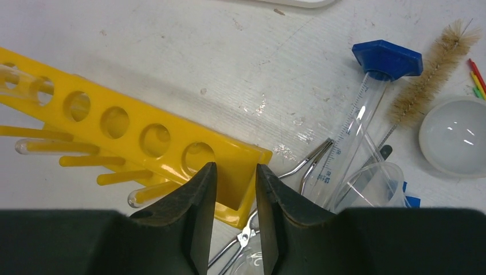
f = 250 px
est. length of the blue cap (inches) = 2.2
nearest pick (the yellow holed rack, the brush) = yellow holed rack
